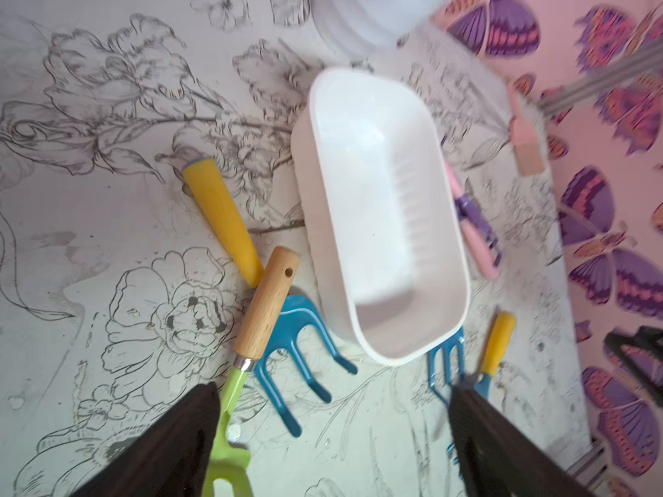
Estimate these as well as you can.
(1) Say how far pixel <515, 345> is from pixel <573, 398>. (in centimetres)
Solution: 22.8 cm
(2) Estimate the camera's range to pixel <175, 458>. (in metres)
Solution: Roughly 0.073 m from the viewpoint.
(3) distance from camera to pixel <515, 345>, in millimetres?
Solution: Approximately 452 mm.
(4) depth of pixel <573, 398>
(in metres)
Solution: 0.538 m from the camera.
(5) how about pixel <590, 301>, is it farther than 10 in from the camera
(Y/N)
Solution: Y
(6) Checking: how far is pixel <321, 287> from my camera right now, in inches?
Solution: Approximately 10.4 in.
